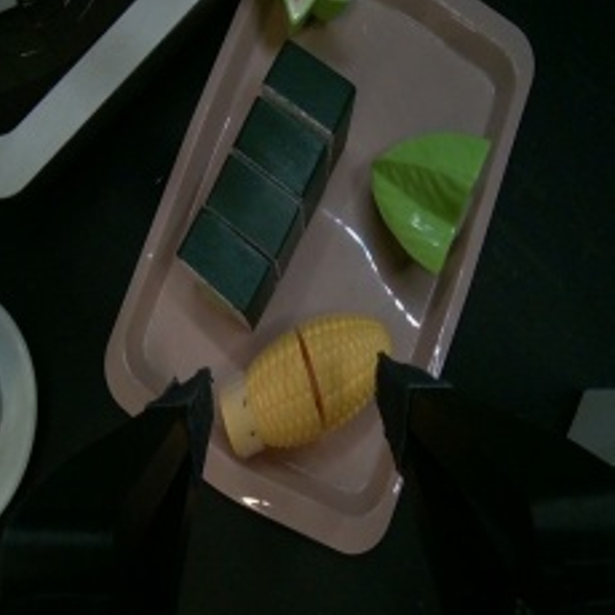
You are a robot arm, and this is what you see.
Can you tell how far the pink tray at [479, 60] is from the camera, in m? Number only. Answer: 0.218
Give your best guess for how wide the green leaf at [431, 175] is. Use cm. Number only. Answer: 4.3
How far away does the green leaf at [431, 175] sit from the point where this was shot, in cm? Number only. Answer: 18.2
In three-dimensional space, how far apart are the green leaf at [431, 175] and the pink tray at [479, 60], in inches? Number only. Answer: 3.0
